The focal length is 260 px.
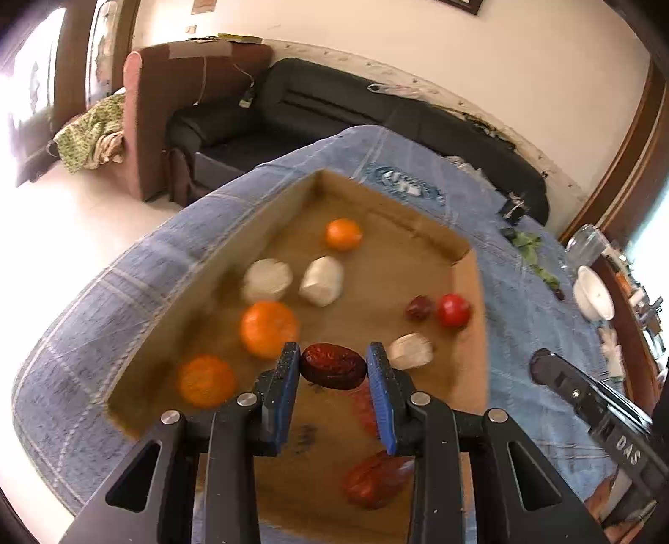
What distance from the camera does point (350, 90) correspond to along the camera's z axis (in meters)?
1.149

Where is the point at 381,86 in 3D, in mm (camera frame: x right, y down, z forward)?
(249, -987, 1109)

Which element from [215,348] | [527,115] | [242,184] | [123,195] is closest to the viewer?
[215,348]

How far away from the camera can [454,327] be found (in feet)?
0.715

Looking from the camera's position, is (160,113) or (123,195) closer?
(160,113)

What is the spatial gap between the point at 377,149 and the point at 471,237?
0.268 metres

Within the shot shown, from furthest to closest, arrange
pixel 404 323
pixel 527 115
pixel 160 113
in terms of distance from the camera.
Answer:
pixel 527 115, pixel 160 113, pixel 404 323

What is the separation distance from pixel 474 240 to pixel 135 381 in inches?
17.09

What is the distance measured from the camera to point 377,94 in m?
1.120

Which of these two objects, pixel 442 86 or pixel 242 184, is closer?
pixel 242 184

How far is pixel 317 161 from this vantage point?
14.22 inches

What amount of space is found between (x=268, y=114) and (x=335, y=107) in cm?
38.6

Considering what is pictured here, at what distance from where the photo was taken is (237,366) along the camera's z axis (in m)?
0.147

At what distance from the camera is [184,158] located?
1059mm

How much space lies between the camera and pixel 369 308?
0.212 metres

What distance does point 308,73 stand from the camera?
3.830ft

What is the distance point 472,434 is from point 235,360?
0.450 ft

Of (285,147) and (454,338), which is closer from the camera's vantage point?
(454,338)

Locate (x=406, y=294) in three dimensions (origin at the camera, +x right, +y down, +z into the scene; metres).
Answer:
(0.067, 0.020, 0.237)

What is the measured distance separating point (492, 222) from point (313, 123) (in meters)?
1.135

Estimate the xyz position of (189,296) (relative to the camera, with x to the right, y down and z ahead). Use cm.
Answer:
(-8.7, 1.4, 14.0)

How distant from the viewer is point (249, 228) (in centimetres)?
18.9

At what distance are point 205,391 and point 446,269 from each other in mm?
269
